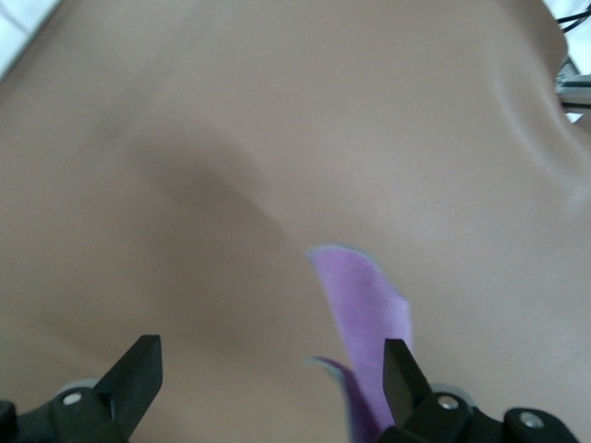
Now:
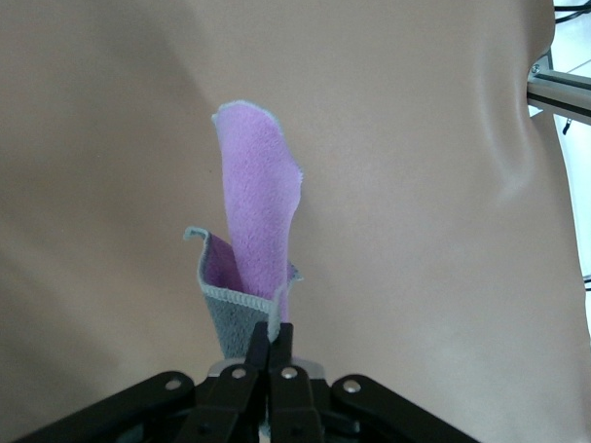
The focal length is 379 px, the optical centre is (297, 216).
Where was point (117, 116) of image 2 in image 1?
[187, 252]
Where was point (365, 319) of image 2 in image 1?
[471, 368]
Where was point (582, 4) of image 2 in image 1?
[584, 9]
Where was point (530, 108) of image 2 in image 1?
[569, 116]
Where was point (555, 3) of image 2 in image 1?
[556, 16]
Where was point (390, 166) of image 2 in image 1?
[446, 214]
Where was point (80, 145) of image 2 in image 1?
[163, 286]
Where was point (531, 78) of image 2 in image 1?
[559, 89]
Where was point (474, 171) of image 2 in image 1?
[533, 192]
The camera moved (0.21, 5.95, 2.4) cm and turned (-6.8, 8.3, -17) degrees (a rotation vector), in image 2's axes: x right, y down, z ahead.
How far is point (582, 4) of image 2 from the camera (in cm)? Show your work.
Match in image 1: (584, 9)
Lens distortion: small
Corrected for the turn = (584, 9) rotated by (6.8, -8.3, 17) degrees = (569, 57)
Disparity in y = 57 - 4 = 53 px
Pixels from centre = 57 - 216 = -159 px
Depth = (focal length · move down - pixels from centre · move ahead) / disparity = (379 · 5.95 - (-159) · 2.4) / 53 = (2255.05 - (-381.6)) / 53 = 2636.65 / 53 = 49.7 cm
